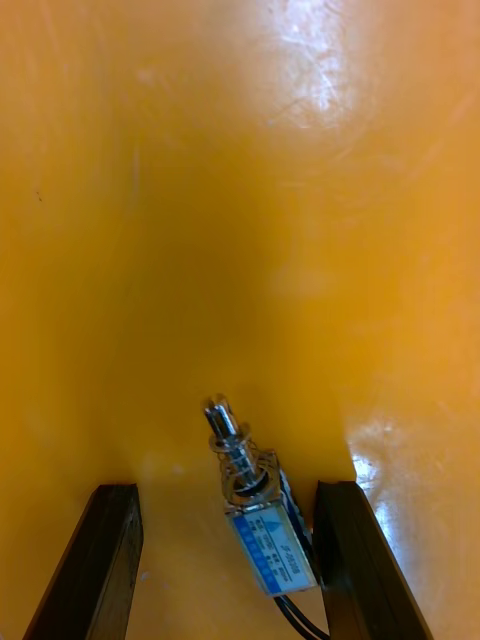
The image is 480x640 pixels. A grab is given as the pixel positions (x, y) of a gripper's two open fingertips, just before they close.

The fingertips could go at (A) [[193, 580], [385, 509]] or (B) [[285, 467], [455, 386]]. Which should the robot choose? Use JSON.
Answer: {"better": "A", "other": "finger_hits_object"}

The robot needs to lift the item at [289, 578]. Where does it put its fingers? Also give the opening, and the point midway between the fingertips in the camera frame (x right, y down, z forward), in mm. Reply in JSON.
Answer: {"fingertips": [[186, 509], [331, 465]], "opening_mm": 37, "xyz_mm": [7, 43, 95]}

